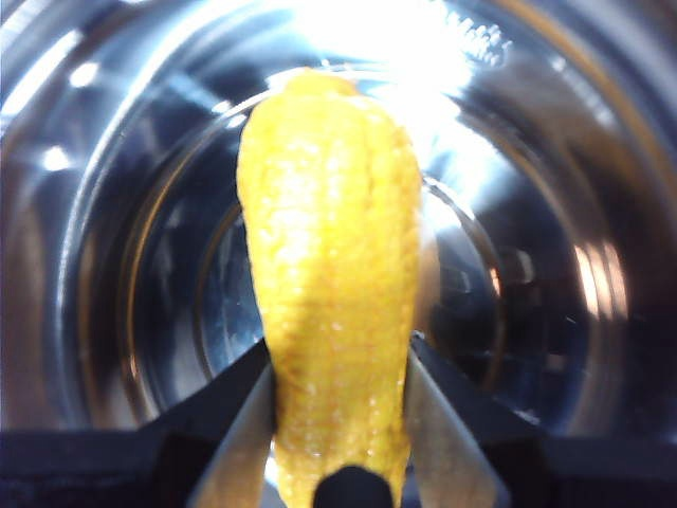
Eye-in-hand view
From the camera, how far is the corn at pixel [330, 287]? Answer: 4.0 inches from the camera.
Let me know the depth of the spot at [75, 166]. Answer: That's 6.2 inches.
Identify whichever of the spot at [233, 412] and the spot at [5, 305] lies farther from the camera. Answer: The spot at [5, 305] lies farther out.
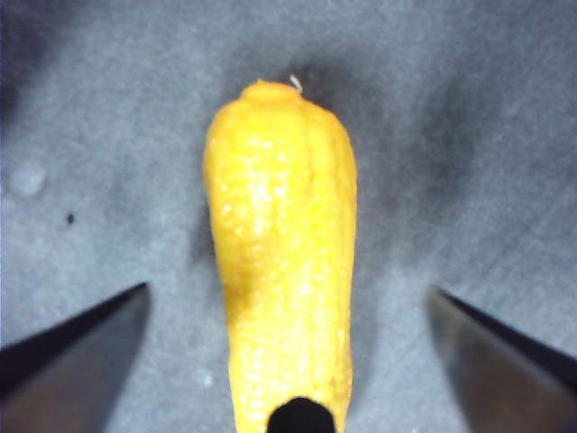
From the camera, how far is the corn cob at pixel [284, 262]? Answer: 4.2 inches from the camera.
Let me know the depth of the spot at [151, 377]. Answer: That's 6.4 inches.
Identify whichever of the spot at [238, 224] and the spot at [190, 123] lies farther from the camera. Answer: The spot at [190, 123] lies farther out.
